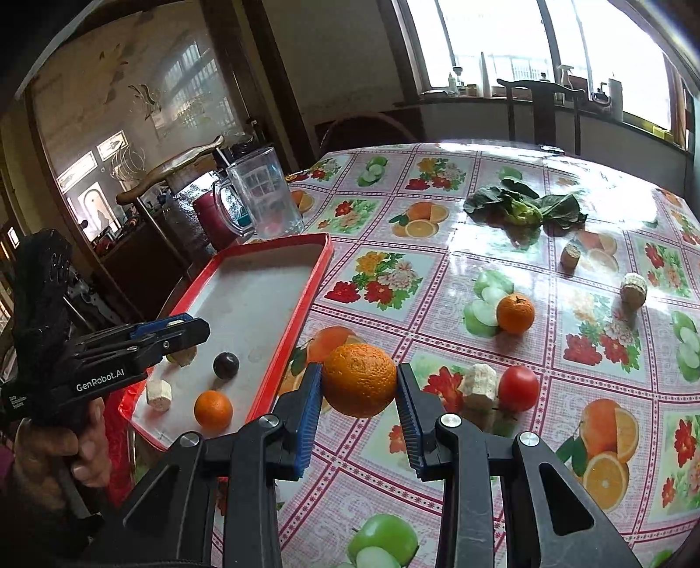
If the orange at [358, 379] is to end up where the red tomato at [519, 387] is now, must it go left or right in the camera view?
[a] right [b] left

[a] right

Reading the objects left to right like words in a sentence, does the orange at [358, 379] come after or before the red tomato at [519, 387]?
[a] after [b] before

[b] before

